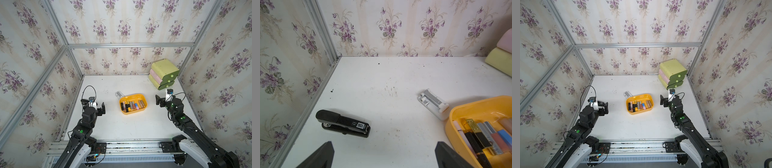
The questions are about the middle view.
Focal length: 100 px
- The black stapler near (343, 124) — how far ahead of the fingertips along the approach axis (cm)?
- About 14.2 centimeters.
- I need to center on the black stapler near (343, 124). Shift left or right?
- Left.
